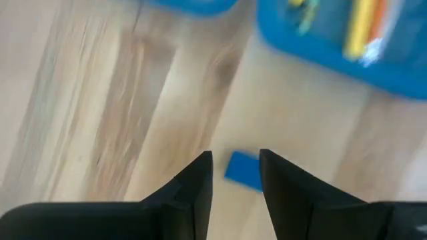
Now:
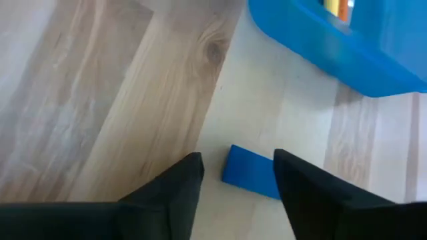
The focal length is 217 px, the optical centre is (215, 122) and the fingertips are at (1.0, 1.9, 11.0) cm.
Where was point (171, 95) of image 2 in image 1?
[189, 114]
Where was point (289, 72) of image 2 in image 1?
[305, 79]
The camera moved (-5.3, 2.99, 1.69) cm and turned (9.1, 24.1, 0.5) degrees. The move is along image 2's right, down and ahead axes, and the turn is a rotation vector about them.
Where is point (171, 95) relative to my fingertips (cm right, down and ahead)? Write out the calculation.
Same point in image 1: (189, 114)
Lens distortion: small
Without the rotation = (189, 114) rotated by (-9.1, -24.1, -0.5) degrees = (84, 151)
Disparity in x = 84 - 171 = -87 px
Pixels from centre = 84 - 215 = -131 px
Depth = (focal length × move right - pixels from centre × move ahead) / disparity = (217 × (-5.3) - (-131) × 1.69) / (-87) = (-1150.1 - (-221.39)) / (-87) = -928.71 / (-87) = 10.7 cm
Right of the camera = (x - centre x) × depth / focal length = (171 - 215) × 10.7 / 217 = -2.2 cm
Down from the camera = (y - centre y) × depth / focal length = (95 - 122) × 10.7 / 217 = -1.3 cm
Offset = (right, down, depth) - fingertips = (-2.2, -1.3, 10.7) - (1.0, 1.9, 11.0) = (-3.2, -3.2, -0.3) cm
Between the fingers? no
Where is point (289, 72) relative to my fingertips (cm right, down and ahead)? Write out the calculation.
Same point in image 1: (305, 79)
Lens distortion: small
Without the rotation = (305, 79) rotated by (-9.1, -24.1, -0.5) degrees = (208, 116)
Disparity in x = 208 - 289 = -81 px
Pixels from centre = 208 - 215 = -7 px
Depth = (focal length × move right - pixels from centre × move ahead) / disparity = (217 × (-5.3) - (-7) × 1.69) / (-81) = (-1150.1 - (-11.83)) / (-81) = -1138.27 / (-81) = 14.1 cm
Right of the camera = (x - centre x) × depth / focal length = (289 - 215) × 14.1 / 217 = 4.8 cm
Down from the camera = (y - centre y) × depth / focal length = (72 - 122) × 14.1 / 217 = -3.2 cm
Offset = (right, down, depth) - fingertips = (4.8, -3.2, 14.1) - (1.0, 1.9, 11.0) = (3.8, -5.1, 3.1) cm
Between the fingers? no
